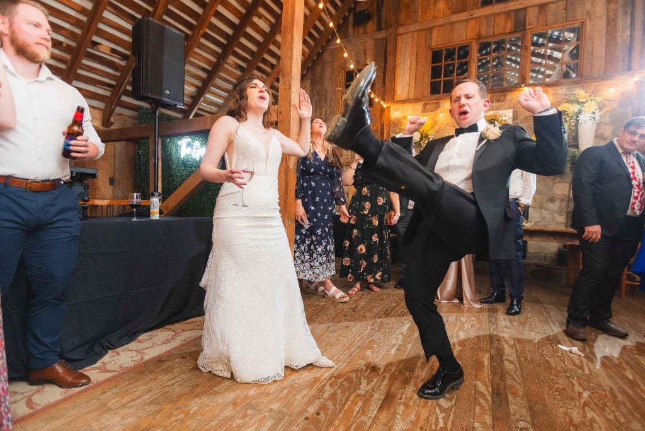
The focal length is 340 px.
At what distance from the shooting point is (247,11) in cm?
615

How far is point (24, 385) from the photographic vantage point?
1661 millimetres

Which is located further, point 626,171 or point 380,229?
point 380,229

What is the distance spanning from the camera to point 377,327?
8.48 feet

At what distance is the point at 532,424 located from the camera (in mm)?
1458

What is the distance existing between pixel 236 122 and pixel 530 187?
2.72 metres

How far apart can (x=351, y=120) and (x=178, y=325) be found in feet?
6.76

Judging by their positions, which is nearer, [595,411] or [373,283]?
[595,411]

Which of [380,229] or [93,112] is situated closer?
[380,229]

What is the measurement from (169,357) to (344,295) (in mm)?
1736

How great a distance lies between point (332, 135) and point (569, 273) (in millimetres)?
4398

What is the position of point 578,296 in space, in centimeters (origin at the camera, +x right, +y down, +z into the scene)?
(191, 60, 256)

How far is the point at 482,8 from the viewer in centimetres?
627

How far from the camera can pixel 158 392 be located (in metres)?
1.61

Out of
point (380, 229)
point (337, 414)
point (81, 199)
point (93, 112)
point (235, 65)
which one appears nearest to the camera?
point (337, 414)

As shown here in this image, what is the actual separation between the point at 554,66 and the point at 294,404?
6724 millimetres

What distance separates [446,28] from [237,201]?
21.6 ft

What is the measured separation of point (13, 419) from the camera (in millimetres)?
1396

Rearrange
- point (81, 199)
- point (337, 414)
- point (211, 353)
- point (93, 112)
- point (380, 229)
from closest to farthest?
point (337, 414), point (211, 353), point (81, 199), point (380, 229), point (93, 112)

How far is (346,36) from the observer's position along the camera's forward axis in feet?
25.5

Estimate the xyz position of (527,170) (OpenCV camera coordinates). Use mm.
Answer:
(892, -197, 1490)

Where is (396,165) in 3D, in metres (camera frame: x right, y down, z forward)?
(0.30, -0.20, 1.38)

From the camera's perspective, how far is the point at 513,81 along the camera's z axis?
238 inches
